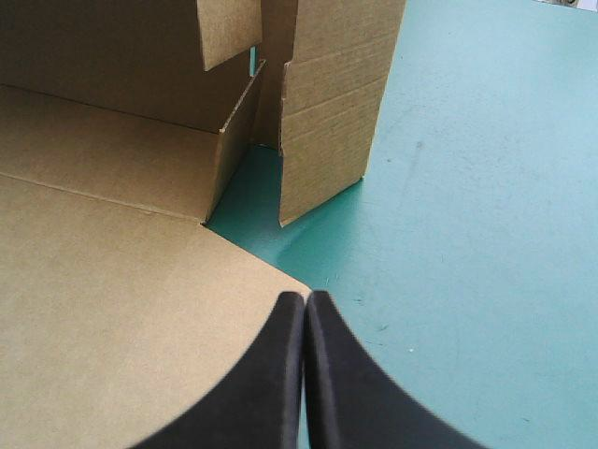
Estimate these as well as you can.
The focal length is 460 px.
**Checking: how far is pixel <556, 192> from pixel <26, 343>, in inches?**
15 inches.

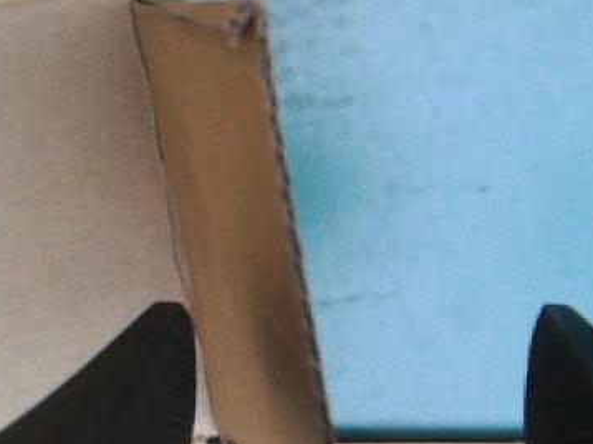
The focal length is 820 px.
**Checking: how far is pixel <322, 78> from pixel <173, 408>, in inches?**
3 inches.

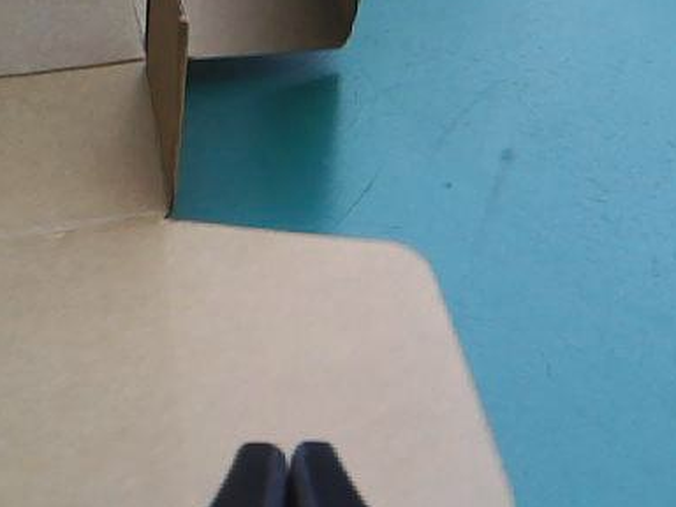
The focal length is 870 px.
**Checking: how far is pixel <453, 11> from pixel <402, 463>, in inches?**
11 inches.

